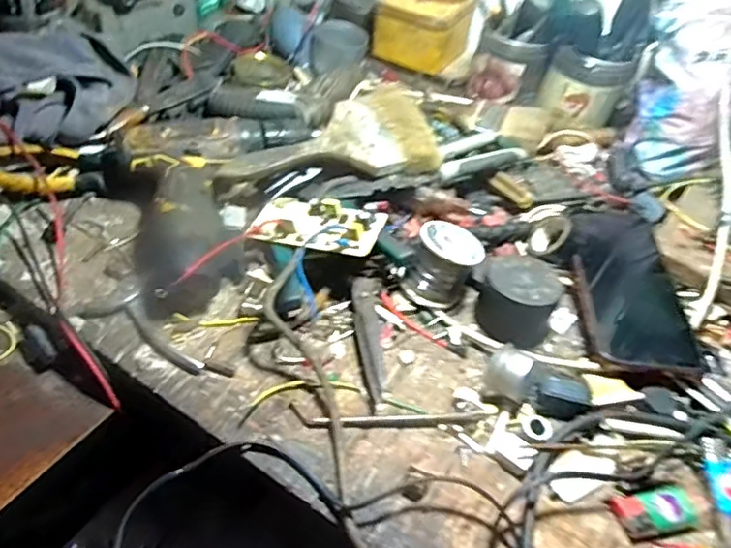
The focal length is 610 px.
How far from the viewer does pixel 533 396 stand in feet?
1.530

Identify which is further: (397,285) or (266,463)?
(397,285)

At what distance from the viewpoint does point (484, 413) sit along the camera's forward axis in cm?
44.8

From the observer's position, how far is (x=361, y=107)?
0.577 metres

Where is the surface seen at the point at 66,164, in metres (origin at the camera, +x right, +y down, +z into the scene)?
(-0.290, -0.106, 0.559)

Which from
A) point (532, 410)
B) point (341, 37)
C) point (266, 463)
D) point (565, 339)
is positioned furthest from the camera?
point (341, 37)

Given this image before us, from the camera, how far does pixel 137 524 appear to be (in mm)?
1125

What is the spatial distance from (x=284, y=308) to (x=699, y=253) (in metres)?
0.366

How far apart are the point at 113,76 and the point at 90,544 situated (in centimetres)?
88.9

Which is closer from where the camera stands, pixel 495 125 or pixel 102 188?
pixel 102 188

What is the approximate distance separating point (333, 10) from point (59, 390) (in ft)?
1.876

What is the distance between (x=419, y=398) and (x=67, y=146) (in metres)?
0.401

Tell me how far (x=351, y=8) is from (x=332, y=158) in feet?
1.011

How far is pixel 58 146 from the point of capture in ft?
1.794

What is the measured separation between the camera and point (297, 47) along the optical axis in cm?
72.2

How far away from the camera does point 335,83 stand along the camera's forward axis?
65.0cm

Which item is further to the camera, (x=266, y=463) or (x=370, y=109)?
(x=370, y=109)

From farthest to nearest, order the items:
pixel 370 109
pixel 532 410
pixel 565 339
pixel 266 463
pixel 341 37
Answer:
pixel 341 37 > pixel 370 109 > pixel 565 339 > pixel 532 410 > pixel 266 463

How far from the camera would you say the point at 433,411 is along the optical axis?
1.472ft

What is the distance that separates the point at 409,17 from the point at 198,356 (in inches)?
17.92

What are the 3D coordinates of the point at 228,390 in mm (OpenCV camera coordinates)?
(-100, 85, 443)

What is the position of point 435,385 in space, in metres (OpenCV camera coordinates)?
(0.051, 0.083, 0.468)

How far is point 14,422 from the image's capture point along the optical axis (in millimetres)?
439
